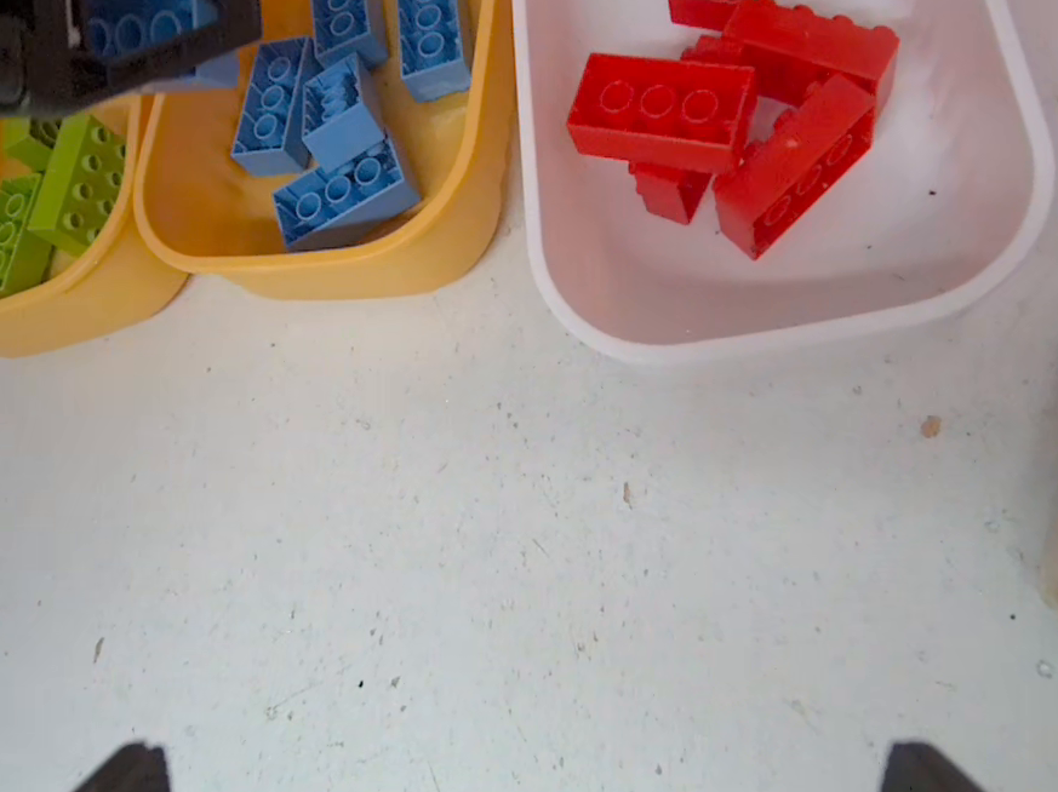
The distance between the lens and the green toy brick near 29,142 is 0.449 meters.
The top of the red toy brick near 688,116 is 0.059 meters above the table.
